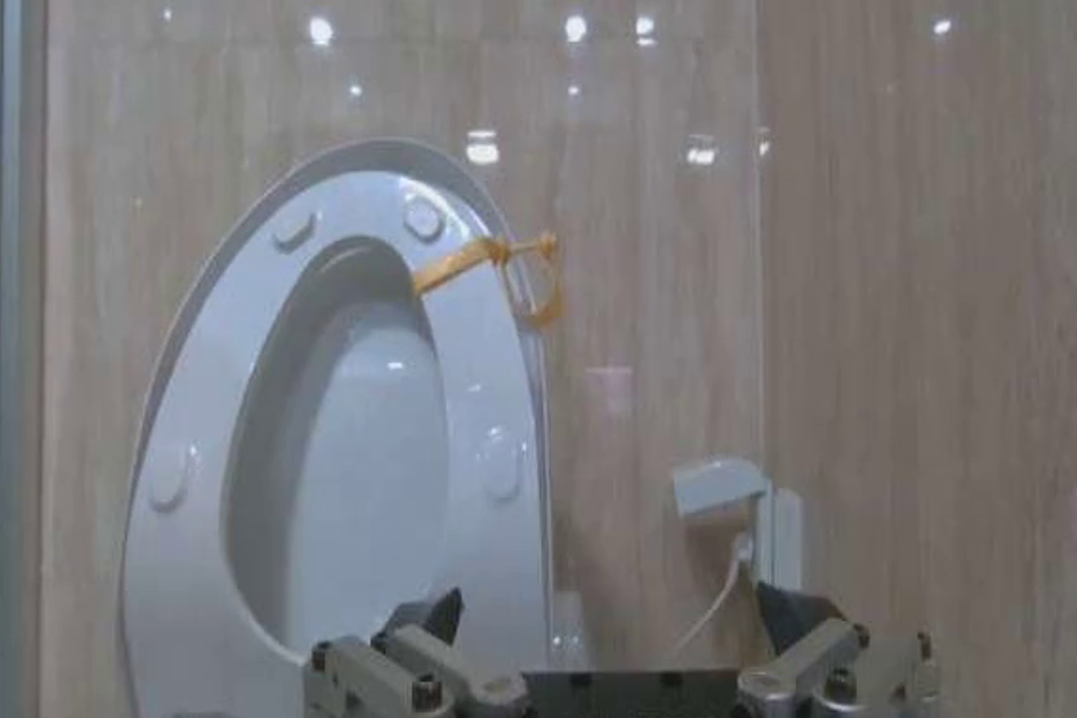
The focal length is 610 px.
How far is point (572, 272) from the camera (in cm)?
88.7
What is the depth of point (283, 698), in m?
0.525
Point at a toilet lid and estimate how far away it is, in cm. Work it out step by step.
Location: (340, 441)
Edges: (138, 457), (544, 438)
Apparent size = √((544 - 138)² + (457 - 438)²) = 406 px
Actual size ≈ 36.5 cm
Depth = focal length × actual size / apparent size = 610 × 36.5 / 406 = 54.8 cm
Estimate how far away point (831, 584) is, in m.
0.638
